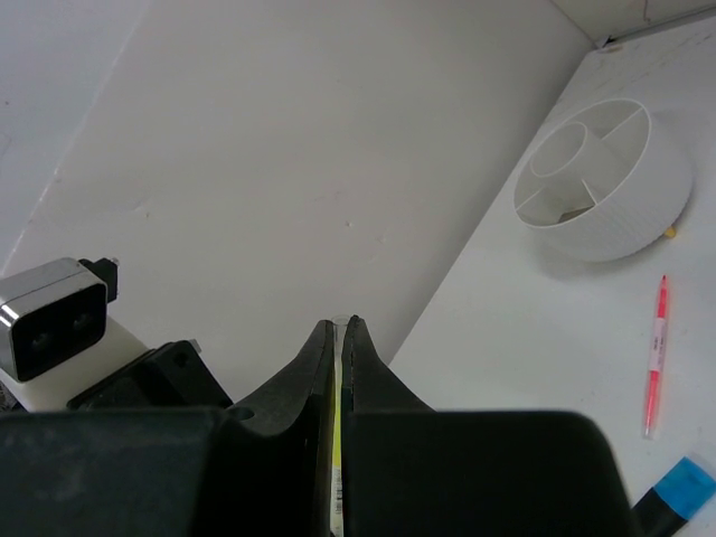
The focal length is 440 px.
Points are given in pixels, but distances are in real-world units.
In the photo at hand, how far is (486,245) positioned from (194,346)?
20.14 inches

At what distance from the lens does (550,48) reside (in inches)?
27.66

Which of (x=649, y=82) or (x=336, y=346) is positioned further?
(x=649, y=82)

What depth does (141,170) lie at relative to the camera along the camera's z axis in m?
0.60

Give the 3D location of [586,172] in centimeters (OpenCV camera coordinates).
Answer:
(20.8, -9.0, 40.3)

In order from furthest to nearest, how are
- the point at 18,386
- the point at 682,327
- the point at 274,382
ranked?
the point at 682,327
the point at 18,386
the point at 274,382

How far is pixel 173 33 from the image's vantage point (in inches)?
22.56

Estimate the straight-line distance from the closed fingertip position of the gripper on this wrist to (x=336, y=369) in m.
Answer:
0.05

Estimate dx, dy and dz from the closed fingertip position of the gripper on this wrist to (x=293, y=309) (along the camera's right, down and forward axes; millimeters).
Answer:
(-99, 40, 546)

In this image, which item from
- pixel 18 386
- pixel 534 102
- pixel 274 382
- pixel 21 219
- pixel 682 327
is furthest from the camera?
pixel 534 102

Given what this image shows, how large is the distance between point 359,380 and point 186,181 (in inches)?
23.54

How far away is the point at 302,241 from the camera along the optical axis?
675 millimetres

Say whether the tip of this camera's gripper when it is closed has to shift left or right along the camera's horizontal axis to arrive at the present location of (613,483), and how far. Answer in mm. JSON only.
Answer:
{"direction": "right", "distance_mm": 23}

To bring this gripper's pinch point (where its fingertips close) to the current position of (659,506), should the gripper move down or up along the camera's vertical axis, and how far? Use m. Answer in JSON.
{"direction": "down", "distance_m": 0.144}

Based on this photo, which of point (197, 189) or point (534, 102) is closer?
point (197, 189)

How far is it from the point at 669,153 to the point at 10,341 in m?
0.47

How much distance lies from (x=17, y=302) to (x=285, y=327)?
21.05 inches

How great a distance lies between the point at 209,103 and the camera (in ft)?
1.97

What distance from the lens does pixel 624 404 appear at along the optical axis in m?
0.37

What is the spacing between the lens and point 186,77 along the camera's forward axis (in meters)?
0.59

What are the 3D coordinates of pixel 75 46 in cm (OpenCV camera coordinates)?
(-36.2, -28.6, 55.5)

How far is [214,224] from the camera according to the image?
0.64m

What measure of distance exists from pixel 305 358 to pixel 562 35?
79.4cm

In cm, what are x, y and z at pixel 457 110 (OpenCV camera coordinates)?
(15.1, -25.2, 68.9)

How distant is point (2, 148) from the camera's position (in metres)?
0.56

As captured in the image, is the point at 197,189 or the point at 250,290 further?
the point at 250,290

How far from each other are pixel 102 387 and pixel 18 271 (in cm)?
52.7
